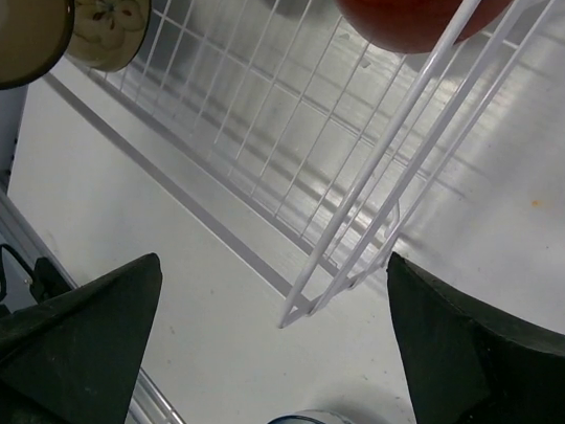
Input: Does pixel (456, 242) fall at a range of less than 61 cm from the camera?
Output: yes
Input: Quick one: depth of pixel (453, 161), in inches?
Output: 10.9 in
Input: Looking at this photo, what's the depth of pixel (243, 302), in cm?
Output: 39.7 cm
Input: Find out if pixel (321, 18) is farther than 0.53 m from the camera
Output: no
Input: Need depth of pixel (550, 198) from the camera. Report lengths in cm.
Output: 24.7 cm
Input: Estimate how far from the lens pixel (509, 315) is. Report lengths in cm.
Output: 8.9 cm
